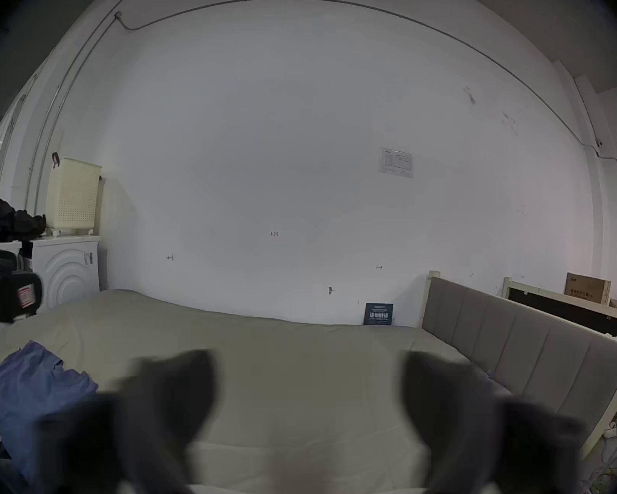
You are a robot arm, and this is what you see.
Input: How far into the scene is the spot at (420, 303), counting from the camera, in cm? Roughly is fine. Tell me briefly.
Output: Relative to the camera, the spot at (420, 303) sits at a depth of 123 cm.
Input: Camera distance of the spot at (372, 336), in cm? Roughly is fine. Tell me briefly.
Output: The depth of the spot at (372, 336) is 99 cm.
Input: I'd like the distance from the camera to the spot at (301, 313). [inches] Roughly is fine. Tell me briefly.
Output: The spot at (301, 313) lies at roughly 47 in from the camera.
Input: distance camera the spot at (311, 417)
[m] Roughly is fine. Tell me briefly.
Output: Measured from the camera, the spot at (311, 417) is 0.44 m away.
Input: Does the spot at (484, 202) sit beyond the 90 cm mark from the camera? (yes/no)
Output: Yes
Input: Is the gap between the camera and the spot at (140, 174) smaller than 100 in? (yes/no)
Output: Yes
